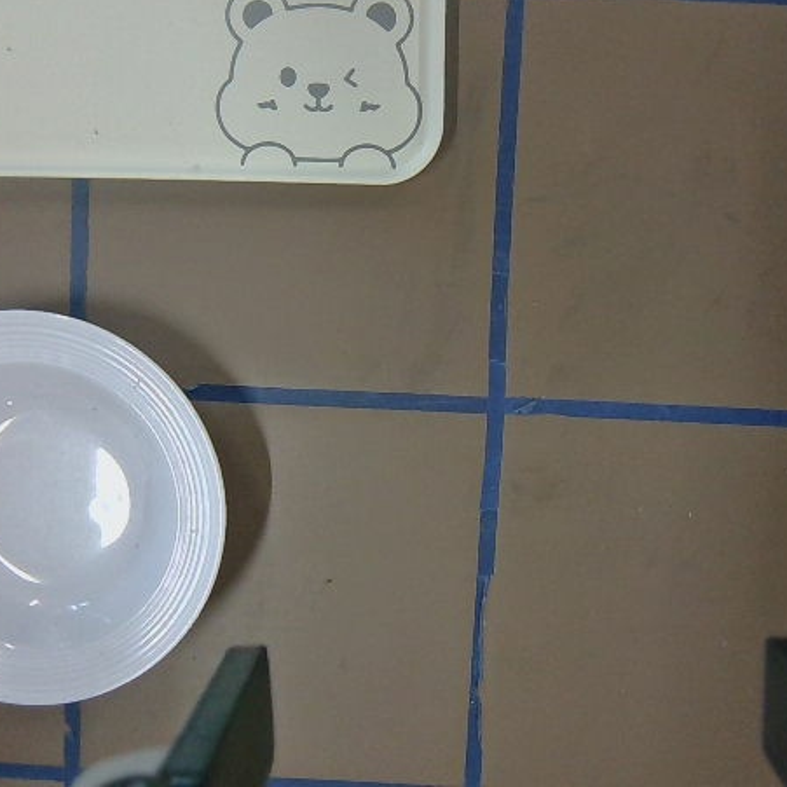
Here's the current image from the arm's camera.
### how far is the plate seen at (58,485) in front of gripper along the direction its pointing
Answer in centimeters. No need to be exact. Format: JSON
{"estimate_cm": 31}

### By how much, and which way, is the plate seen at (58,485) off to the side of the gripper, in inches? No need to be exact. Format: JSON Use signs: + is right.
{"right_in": -10}

